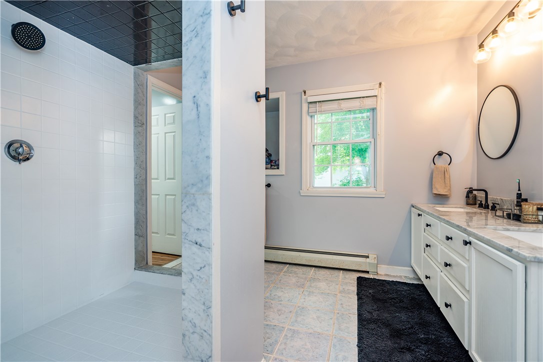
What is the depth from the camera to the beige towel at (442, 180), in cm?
242.0
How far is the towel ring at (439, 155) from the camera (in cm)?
243.3
